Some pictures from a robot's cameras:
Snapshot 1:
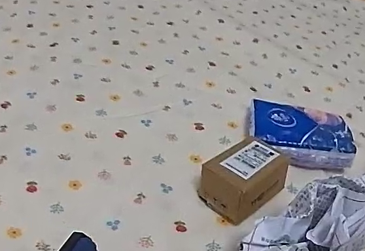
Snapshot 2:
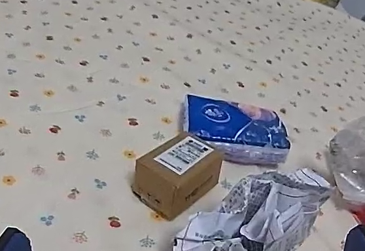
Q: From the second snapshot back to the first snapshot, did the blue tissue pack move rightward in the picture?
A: Yes.
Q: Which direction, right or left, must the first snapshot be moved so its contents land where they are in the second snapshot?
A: Left.
